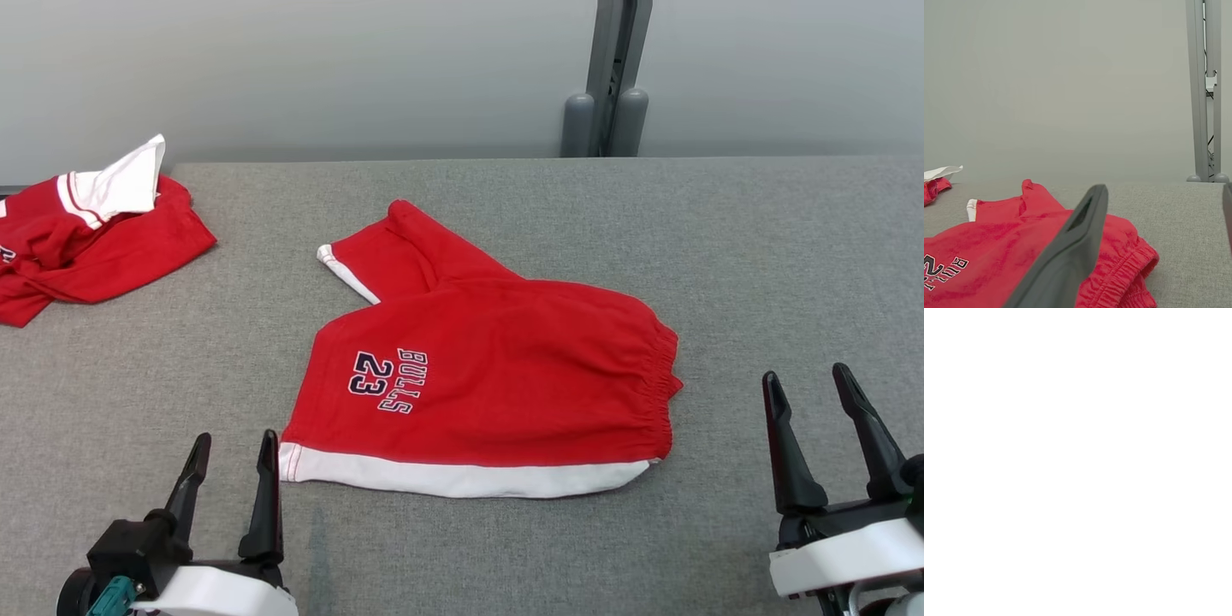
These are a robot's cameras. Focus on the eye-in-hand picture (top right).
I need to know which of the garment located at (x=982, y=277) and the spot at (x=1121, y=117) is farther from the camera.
The spot at (x=1121, y=117)
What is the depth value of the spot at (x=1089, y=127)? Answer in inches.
31.2 in
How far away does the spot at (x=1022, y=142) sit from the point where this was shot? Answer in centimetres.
91.3 cm
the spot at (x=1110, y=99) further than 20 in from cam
Yes
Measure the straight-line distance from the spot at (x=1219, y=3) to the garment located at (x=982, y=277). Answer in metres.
0.625 m
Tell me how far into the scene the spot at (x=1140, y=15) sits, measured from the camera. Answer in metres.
0.629 m
